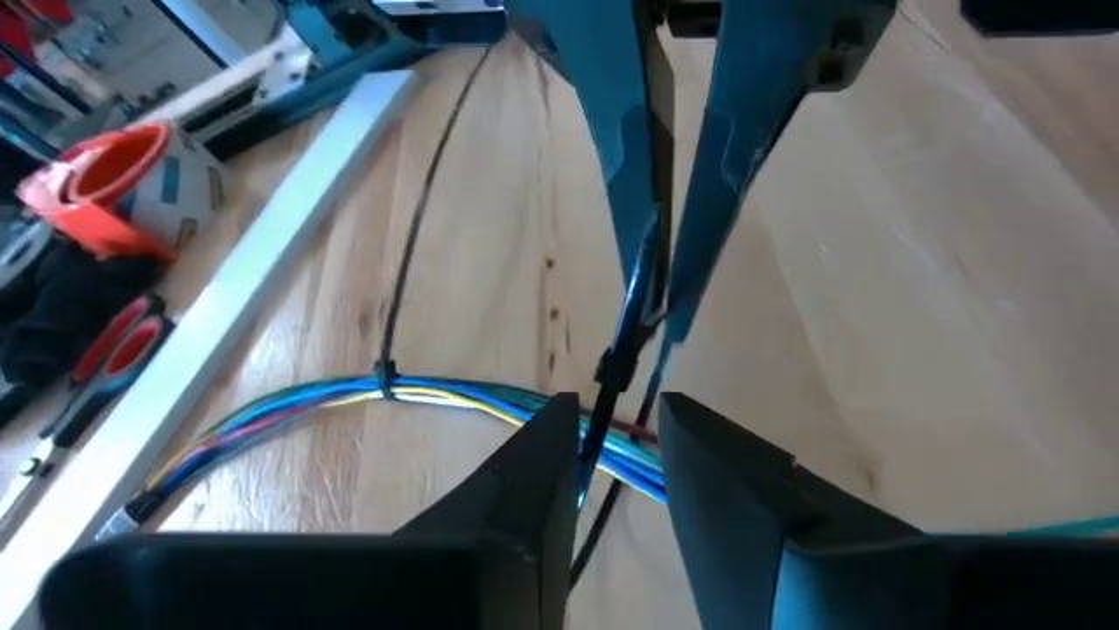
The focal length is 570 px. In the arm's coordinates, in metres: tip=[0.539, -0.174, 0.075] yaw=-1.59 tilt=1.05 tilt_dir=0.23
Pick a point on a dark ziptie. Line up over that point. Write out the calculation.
Dark ziptie: at (387, 389)
Going straight down, the gripper lands at: (700, 526)
Error right in the image ≈ -0.123 m
Error up in the image ≈ 0.072 m
Image right, in the arm's axes = (cos(yaw), sin(yaw)) = (cos(-1.59), sin(-1.59)) = (-0.019, -1.000)
Image up, in the arm's axes = (-sin(yaw), cos(yaw)) = (1.000, -0.019)
Move = error right * image right + error up * image up = -0.123 * (-0.019, -1.000) + 0.072 * (1.000, -0.019) = (0.074, 0.122) m
Target = tip + move = (0.539, -0.174) + (0.074, 0.122) = (0.613, -0.052) m
Length of the move = sqrt(0.074^2 + 0.122^2) = 0.143 m
Lined up before moving (within 0.02 m)? 0.143 >= 0.02, so no
